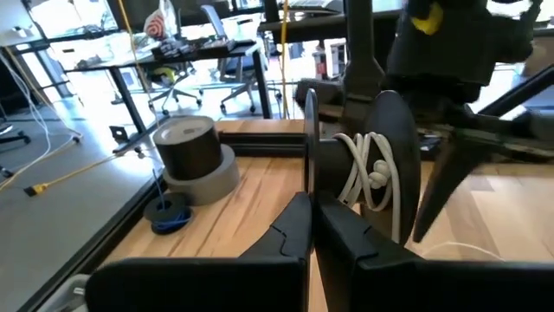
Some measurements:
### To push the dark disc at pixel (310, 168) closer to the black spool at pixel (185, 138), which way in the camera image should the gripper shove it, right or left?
left

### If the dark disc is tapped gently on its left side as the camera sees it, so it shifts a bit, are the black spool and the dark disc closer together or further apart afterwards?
further apart

